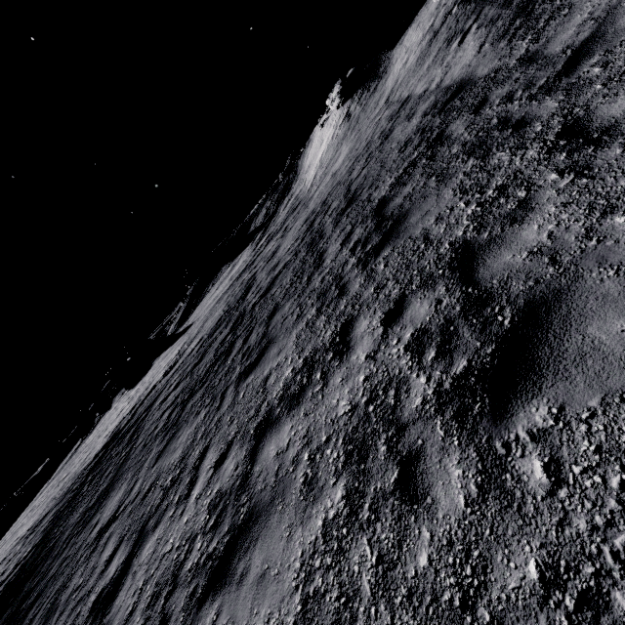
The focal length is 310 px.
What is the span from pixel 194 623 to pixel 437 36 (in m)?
19.6

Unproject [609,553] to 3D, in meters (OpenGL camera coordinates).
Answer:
(1.59, -1.28, -1.67)

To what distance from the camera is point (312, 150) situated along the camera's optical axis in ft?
94.7

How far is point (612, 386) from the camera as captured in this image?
2.11m

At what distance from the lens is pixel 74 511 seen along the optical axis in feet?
40.4

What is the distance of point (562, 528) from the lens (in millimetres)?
1857

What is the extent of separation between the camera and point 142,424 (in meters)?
13.1

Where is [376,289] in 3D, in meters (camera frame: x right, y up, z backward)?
(1.11, 0.40, -5.41)

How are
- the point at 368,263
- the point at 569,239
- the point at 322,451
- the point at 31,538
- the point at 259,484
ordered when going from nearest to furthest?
the point at 569,239 < the point at 322,451 < the point at 259,484 < the point at 368,263 < the point at 31,538

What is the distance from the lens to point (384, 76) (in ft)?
61.2

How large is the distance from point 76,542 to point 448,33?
22.4 meters

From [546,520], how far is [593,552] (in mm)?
240

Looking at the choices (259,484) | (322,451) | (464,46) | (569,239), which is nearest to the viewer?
(569,239)

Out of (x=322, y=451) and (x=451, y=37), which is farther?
(x=451, y=37)

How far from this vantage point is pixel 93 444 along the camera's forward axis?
828 inches

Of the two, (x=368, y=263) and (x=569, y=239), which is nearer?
(x=569, y=239)

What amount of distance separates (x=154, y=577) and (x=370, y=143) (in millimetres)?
14690

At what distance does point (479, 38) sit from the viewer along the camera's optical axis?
9.57 meters

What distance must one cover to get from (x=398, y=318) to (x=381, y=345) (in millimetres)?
455

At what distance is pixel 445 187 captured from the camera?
19.2 feet

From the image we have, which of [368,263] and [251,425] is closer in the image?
[251,425]

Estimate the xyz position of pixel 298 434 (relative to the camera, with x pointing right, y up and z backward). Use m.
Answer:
(-0.20, -1.74, -4.48)

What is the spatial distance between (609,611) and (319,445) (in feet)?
9.18
